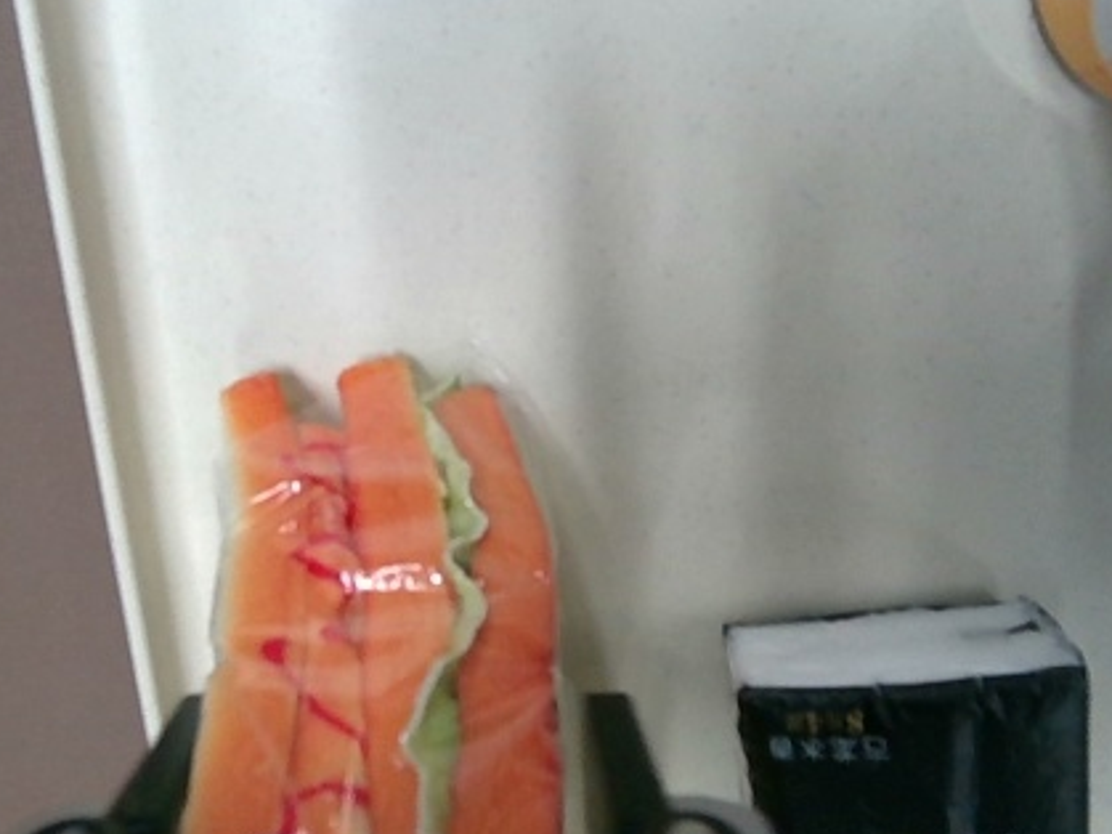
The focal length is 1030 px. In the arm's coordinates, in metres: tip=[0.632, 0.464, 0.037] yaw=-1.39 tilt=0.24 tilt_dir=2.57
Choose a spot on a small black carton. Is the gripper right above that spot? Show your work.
Small black carton: at (911, 763)
Spot straight below the gripper: (460, 605)
Offset right in the image ≈ 0.075 m
Offset up in the image ≈ -0.008 m
Image right, in the arm's axes = (cos(yaw), sin(yaw)) = (cos(-1.39), sin(-1.39)) = (0.180, -0.984)
Image up, in the arm's axes = (-sin(yaw), cos(yaw)) = (0.984, 0.180)
Move = offset right × image right + offset up × image up = 0.075 × (0.180, -0.984) + (-0.008) × (0.984, 0.180) = (0.006, -0.075) m
New position = tip + move = (0.632, 0.464) + (0.006, -0.075) = (0.638, 0.389) m
Distance to move = √(0.006² + (-0.075)²) = 0.075 m
Lined up (within 0.02 m)? 0.075 ≥ 0.02, so no
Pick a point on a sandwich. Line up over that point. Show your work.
Sandwich: at (383, 702)
Spot straight below the gripper: (460, 605)
Offset right in the image ≈ 0.003 m
Offset up in the image ≈ 0.022 m (measured in the arm's xy plane; from this camera angle, the point appears below the landing spot)
Image right, in the arm's axes = (cos(yaw), sin(yaw)) = (cos(-1.39), sin(-1.39)) = (0.180, -0.984)
Image up, in the arm's axes = (-sin(yaw), cos(yaw)) = (0.984, 0.180)
Move = offset right × image right + offset up × image up = 0.003 × (0.180, -0.984) + 0.022 × (0.984, 0.180) = (0.022, 0.001) m
New position = tip + move = (0.632, 0.464) + (0.022, 0.001) = (0.654, 0.465) m
Distance to move = √(0.022² + 0.001²) = 0.022 m
Already lined up (within 0.02 m)? 0.022 ≥ 0.02, so no
